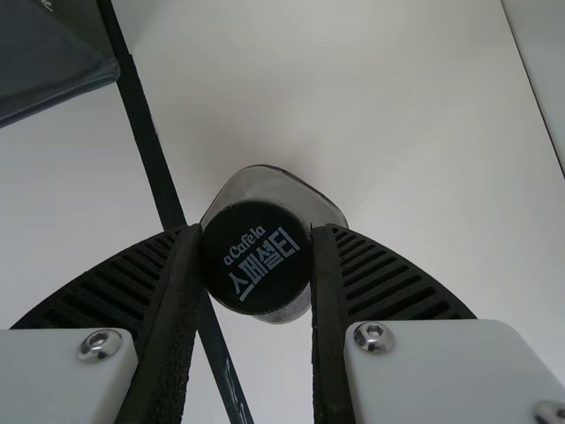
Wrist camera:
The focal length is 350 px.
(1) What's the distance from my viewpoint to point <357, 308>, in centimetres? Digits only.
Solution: 8.0
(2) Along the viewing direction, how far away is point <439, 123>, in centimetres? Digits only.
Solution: 27.7
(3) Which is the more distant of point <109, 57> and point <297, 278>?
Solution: point <109, 57>
